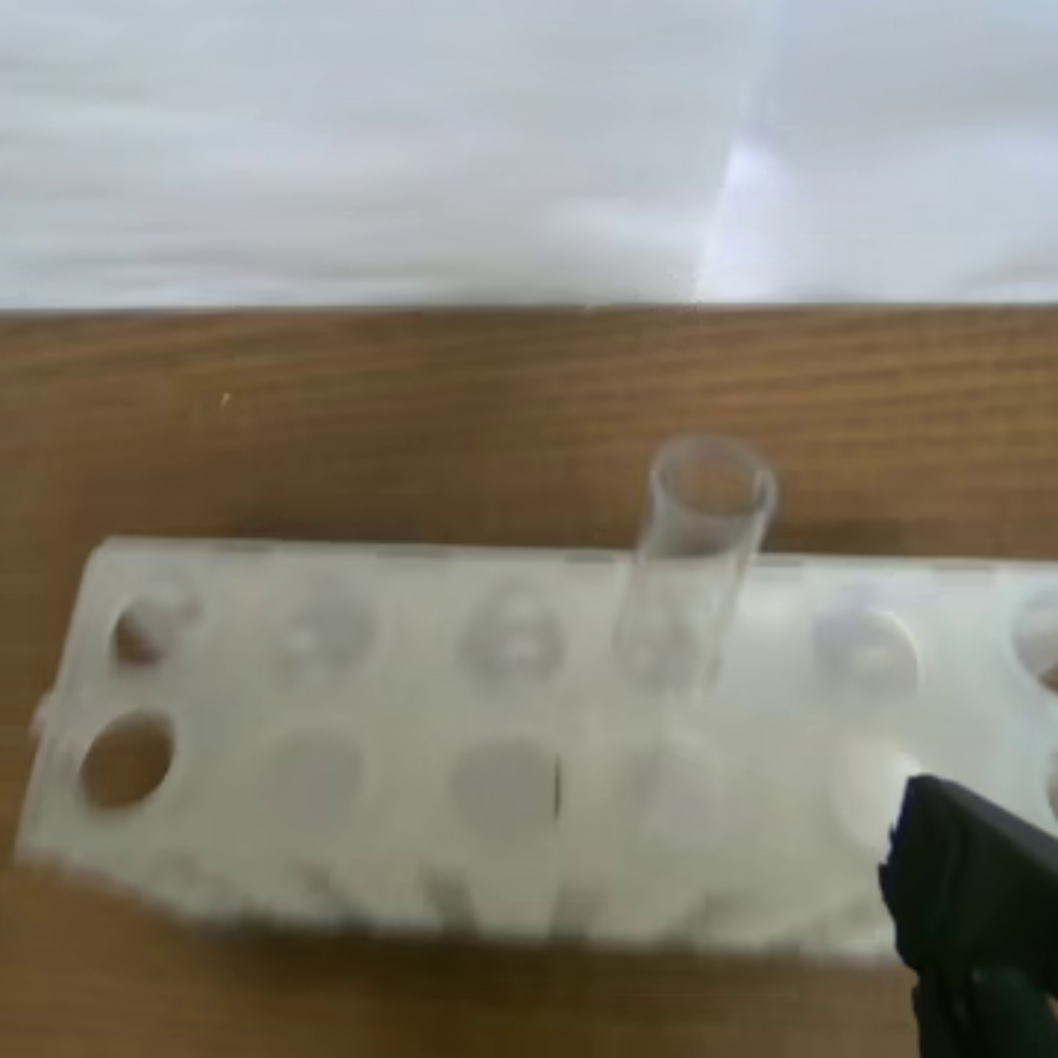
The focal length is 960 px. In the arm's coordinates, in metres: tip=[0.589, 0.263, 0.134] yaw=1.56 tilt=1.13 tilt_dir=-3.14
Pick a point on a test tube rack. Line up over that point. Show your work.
Test tube rack: at (362, 792)
Where the gripper would land: (461, 913)
Offset right in the picture: about -0.016 m
Offset up in the picture: about 0.018 m
Picture right, in the arm's axes = (cos(yaw), sin(yaw)) = (cos(1.56), sin(1.56)) = (0.011, 1.000)
Picture up, in the arm's axes = (-sin(yaw), cos(yaw)) = (-1.000, 0.011)
Move = offset right * picture right + offset up * picture up = -0.016 * (0.011, 1.000) + 0.018 * (-1.000, 0.011) = (-0.018, -0.016) m
Target = tip + move = (0.589, 0.263) + (-0.018, -0.016) = (0.571, 0.247) m
Length of the move = sqrt((-0.018)^2 + (-0.016)^2) = 0.024 m
Lined up to begin with (within 0.02 m)? 0.024 >= 0.02, so no
